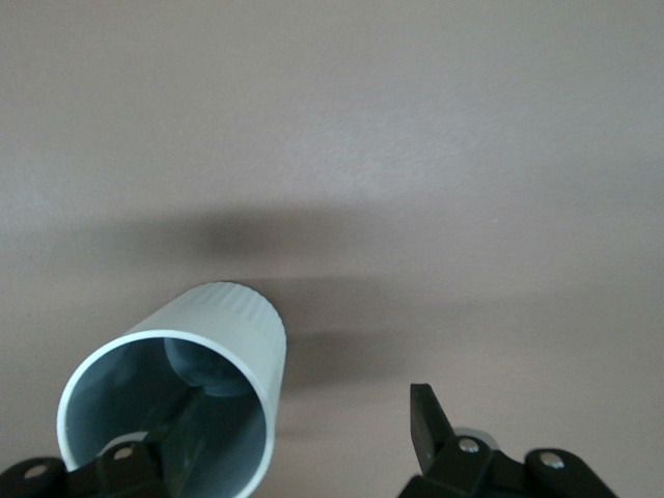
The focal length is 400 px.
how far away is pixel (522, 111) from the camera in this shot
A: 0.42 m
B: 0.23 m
B: 0.23 m
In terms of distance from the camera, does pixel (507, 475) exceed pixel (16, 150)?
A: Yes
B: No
B: No
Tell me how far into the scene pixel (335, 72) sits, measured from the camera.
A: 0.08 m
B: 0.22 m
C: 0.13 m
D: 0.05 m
B: 0.22 m
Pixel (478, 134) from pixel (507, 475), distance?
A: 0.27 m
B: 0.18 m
B: 0.18 m
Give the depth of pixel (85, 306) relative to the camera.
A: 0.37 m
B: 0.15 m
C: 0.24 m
C: 0.24 m
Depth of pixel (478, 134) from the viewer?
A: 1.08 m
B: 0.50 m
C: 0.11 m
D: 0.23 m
D: 0.23 m
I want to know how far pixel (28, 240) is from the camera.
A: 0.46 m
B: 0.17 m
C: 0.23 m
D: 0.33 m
C: 0.23 m
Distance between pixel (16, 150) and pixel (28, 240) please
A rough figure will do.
0.05 m
